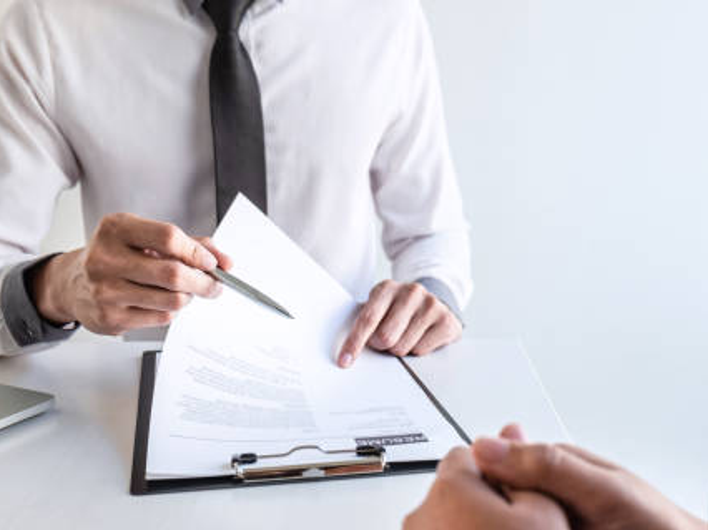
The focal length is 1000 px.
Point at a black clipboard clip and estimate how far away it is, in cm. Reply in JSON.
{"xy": [314, 469], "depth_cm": 64.1}
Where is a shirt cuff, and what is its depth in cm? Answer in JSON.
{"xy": [27, 308], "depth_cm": 82.0}
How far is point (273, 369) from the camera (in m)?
0.75
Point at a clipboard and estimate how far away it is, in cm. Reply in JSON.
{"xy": [270, 474], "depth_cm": 63.7}
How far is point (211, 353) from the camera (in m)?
0.74
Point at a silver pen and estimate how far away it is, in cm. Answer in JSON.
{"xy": [248, 291], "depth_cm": 73.9}
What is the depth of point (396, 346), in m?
0.85
